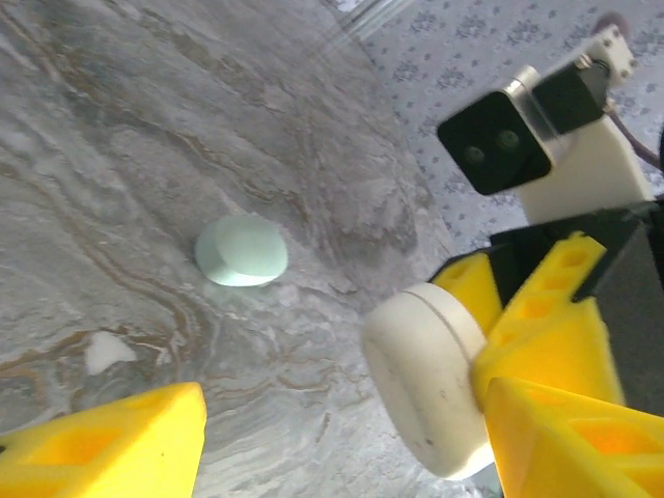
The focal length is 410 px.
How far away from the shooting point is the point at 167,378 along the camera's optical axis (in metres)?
0.199

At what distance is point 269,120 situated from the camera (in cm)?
36.7

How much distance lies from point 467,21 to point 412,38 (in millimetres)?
99

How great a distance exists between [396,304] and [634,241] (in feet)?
0.234

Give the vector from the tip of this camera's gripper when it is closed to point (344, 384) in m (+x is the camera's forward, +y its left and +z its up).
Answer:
(0.214, -0.005, -0.067)

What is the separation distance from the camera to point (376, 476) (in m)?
0.294

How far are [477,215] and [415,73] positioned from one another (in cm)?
28.3

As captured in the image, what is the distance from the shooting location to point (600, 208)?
16.7cm

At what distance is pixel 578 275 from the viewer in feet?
0.387

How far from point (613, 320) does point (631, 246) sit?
0.079ft

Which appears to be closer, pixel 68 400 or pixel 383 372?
pixel 383 372

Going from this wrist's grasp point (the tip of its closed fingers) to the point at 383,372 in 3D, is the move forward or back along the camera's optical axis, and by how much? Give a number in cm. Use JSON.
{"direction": "forward", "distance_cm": 3.3}

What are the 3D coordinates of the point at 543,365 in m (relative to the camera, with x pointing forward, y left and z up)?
(0.107, -0.054, -0.031)

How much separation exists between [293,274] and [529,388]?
0.782 ft

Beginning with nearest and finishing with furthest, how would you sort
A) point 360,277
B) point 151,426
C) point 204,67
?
point 151,426, point 204,67, point 360,277

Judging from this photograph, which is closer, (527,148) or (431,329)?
(431,329)

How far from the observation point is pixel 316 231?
358 mm

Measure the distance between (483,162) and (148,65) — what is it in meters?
0.230

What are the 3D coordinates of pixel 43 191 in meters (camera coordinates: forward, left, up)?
(0.186, 0.136, 0.027)

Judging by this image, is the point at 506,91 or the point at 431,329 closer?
the point at 431,329

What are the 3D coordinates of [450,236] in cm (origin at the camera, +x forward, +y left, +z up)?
(68.1, -19.0, 2.3)

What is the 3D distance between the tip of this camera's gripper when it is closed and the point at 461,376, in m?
0.037

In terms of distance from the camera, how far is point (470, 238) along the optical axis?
2.380ft

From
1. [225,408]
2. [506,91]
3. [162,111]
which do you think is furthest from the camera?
[162,111]

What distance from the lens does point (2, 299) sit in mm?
158

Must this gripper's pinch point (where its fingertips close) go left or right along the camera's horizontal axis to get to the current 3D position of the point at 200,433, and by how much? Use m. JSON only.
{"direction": "left", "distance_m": 0.033}

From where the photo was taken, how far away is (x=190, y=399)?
86 millimetres
